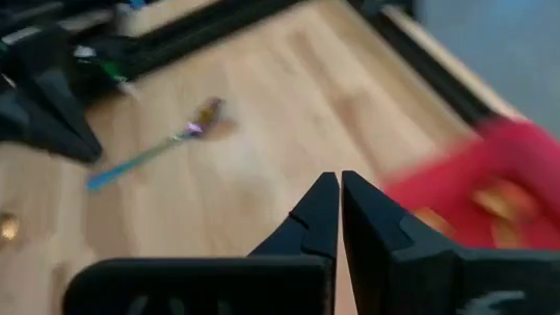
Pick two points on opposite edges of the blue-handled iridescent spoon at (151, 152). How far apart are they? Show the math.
Actual size ≈ 16.3 cm
Edges: (92, 190), (221, 108)
Apparent size = sqrt((221 - 92)^2 + (190 - 108)^2) = 153 px
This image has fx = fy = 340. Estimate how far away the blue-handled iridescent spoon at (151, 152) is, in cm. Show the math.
Depth = focal length * actual size / apparent size = 340 * 16.3 / 153 = 36.2 cm
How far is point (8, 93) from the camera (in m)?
0.174
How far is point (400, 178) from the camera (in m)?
0.223
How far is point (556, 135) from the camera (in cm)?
116.5
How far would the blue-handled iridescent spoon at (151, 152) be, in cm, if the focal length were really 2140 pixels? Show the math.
Depth = focal length * actual size / apparent size = 2140 * 16.3 / 153 = 228.0 cm
